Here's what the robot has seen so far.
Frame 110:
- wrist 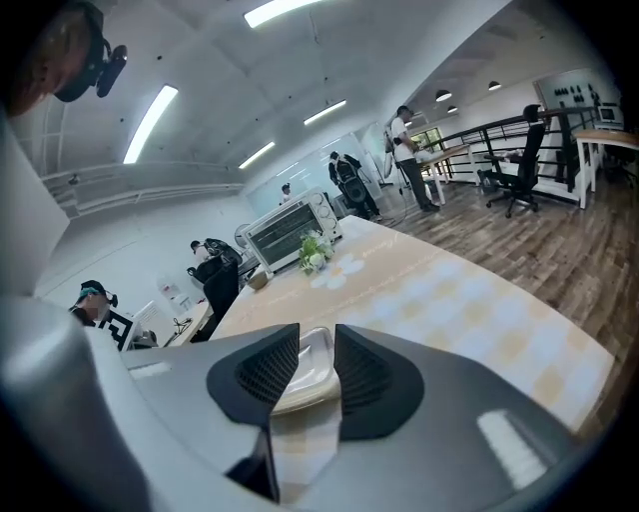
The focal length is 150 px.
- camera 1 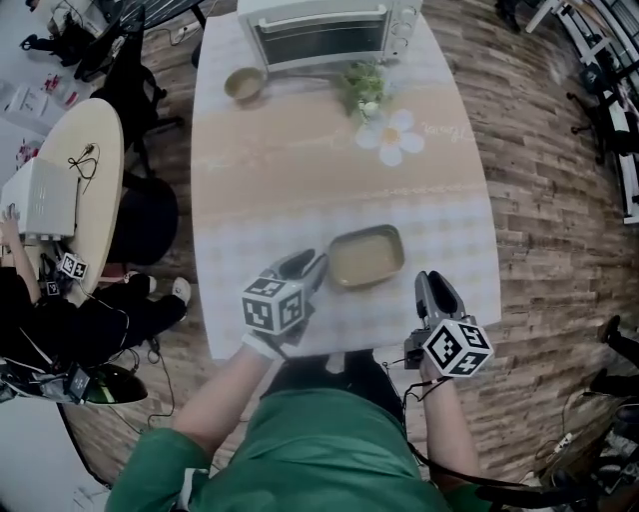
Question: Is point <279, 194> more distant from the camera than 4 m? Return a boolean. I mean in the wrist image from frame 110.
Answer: True

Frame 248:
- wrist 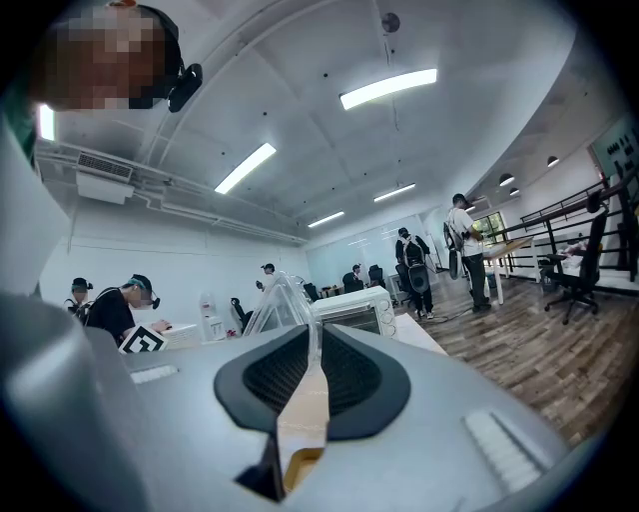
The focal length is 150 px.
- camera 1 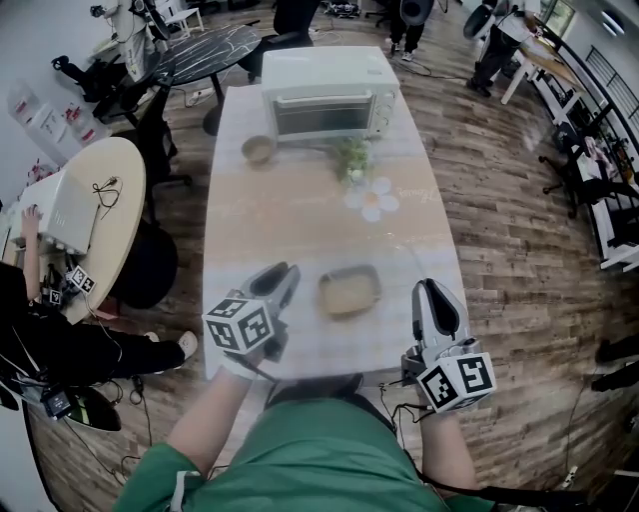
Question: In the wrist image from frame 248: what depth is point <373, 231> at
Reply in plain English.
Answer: I'd say 4.82 m.

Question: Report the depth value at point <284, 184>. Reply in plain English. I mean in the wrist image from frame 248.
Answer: Somewhere near 3.76 m.

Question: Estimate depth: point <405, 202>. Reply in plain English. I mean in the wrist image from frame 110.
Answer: About 3.01 m.

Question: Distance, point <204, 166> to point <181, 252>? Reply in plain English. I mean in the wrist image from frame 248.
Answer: About 1.75 m.

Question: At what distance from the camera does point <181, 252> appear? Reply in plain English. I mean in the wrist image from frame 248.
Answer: Its depth is about 2.39 m.

